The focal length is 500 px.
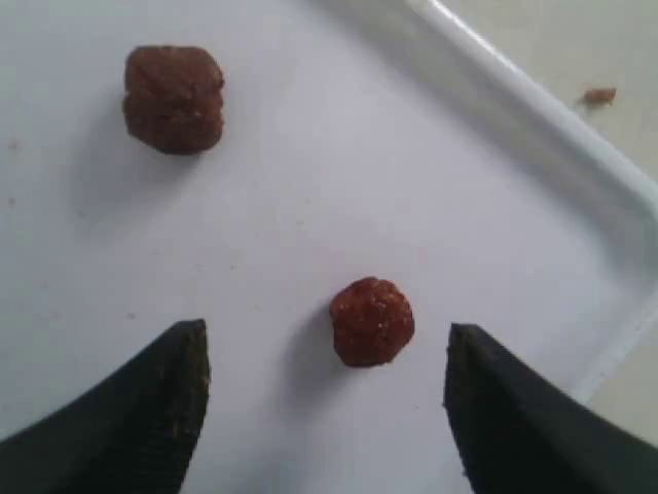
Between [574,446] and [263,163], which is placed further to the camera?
[263,163]

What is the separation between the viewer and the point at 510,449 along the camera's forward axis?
85 millimetres

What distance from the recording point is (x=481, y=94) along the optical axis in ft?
0.496

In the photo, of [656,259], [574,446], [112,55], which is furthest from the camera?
[656,259]

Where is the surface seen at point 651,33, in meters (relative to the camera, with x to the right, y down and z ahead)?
(0.099, -0.058, 0.156)

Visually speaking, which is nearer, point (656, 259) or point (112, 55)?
point (112, 55)

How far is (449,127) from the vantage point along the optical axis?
154 millimetres

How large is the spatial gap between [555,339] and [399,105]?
0.091 meters

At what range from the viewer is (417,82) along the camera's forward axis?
15.1cm

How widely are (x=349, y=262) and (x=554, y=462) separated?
92 mm

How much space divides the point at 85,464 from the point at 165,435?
0.099 ft

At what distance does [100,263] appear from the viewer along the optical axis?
15.1cm

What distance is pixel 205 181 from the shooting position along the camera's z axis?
0.490 feet

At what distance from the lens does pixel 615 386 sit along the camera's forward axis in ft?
0.566

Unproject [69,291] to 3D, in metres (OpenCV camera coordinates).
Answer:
(-0.076, 0.020, 0.152)

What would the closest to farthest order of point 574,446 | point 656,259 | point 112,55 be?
1. point 574,446
2. point 112,55
3. point 656,259

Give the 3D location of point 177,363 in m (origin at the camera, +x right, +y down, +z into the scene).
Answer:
(-0.028, 0.027, 0.097)

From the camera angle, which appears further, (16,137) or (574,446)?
(16,137)

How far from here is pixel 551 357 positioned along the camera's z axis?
0.548ft

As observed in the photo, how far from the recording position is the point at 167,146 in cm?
13.3

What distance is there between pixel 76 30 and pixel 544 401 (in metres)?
0.146

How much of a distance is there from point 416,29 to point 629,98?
2.82 inches

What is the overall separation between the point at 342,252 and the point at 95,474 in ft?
0.328
